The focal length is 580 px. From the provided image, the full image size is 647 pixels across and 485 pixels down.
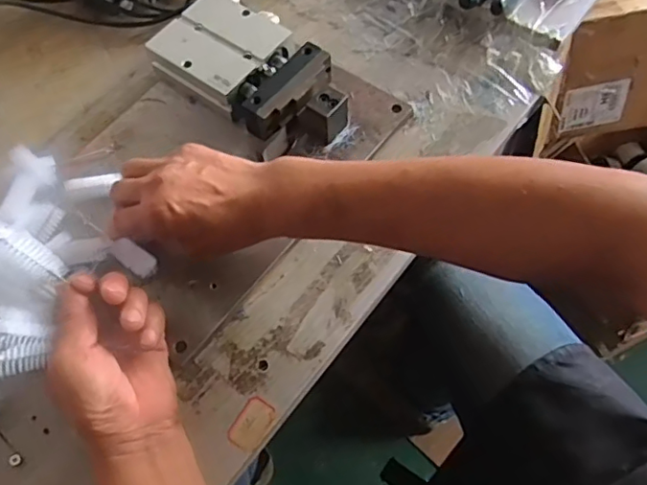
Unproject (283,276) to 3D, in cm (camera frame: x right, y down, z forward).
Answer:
(-3.6, 2.8, 48.8)

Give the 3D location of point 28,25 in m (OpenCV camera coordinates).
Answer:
(-0.357, -0.262, 0.668)

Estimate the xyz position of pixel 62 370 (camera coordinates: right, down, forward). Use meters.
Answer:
(-0.174, 0.084, 0.375)

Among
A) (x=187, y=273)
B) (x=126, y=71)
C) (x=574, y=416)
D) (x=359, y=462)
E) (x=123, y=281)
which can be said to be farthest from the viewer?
(x=359, y=462)

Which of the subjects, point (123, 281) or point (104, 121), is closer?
point (123, 281)

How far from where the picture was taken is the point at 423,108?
56.6 centimetres

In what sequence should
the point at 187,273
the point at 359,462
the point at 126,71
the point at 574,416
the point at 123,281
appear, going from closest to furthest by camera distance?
the point at 123,281 → the point at 187,273 → the point at 574,416 → the point at 126,71 → the point at 359,462

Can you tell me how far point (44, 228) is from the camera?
47.8 centimetres

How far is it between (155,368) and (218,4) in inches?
14.58

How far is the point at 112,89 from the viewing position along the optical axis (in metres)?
0.595

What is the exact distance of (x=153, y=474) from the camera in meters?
0.374

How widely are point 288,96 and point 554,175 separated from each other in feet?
0.826

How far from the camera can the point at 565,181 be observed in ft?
1.123

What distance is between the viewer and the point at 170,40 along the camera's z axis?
552 millimetres

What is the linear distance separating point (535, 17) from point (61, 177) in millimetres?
488

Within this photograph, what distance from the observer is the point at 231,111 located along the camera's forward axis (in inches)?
21.38

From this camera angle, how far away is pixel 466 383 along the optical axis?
59.7cm

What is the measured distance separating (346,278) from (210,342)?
0.403 ft

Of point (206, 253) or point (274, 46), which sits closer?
point (206, 253)

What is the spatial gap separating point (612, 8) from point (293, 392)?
0.687 m

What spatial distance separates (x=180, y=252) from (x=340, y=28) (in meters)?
0.316

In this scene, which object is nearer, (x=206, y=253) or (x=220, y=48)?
(x=206, y=253)

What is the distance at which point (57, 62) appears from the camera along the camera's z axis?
0.618m
